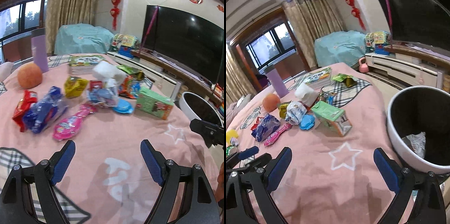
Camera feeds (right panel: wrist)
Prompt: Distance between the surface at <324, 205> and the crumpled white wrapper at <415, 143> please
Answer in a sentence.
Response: A straight line from the surface at <324, 205> to the crumpled white wrapper at <415, 143> would be 257 millimetres long.

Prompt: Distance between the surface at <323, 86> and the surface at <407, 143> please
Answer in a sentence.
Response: A straight line from the surface at <323, 86> to the surface at <407, 143> would be 357 millimetres long.

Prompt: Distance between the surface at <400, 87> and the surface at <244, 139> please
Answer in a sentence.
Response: A straight line from the surface at <400, 87> to the surface at <244, 139> would be 1407 millimetres long.

